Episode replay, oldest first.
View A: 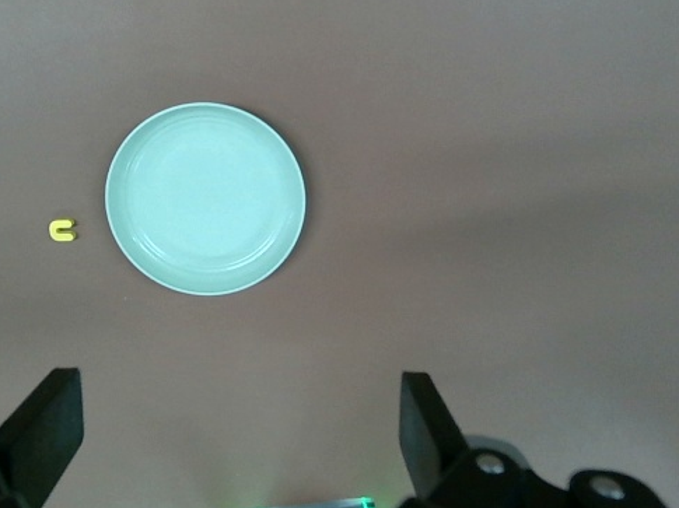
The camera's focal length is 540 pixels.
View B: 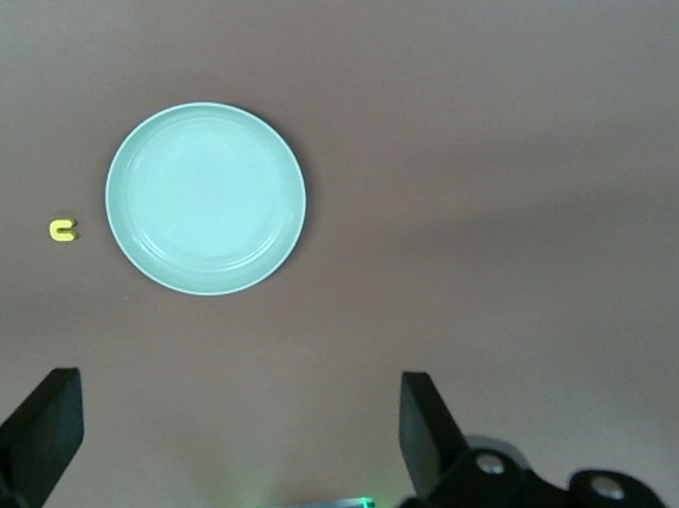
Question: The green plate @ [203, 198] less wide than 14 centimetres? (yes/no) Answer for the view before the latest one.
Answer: No.

